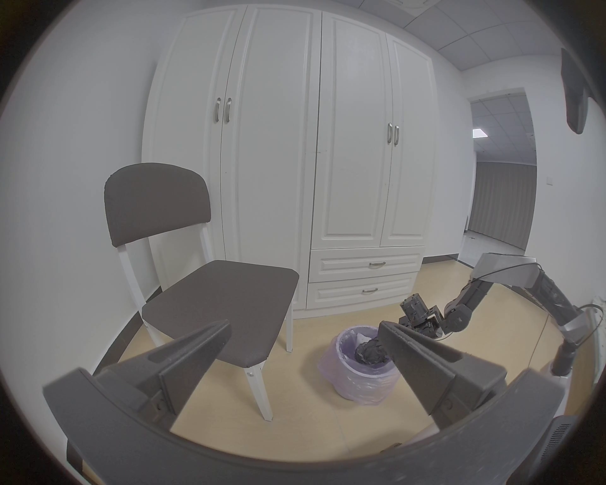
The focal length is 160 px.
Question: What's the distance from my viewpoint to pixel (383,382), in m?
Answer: 0.368 m.

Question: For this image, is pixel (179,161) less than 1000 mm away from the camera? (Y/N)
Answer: Y.

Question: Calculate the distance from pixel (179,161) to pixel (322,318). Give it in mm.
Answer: 1095 mm.

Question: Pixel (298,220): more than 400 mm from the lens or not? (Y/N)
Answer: Y.

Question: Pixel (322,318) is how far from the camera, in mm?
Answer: 933 mm.

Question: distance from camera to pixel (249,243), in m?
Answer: 0.718 m.

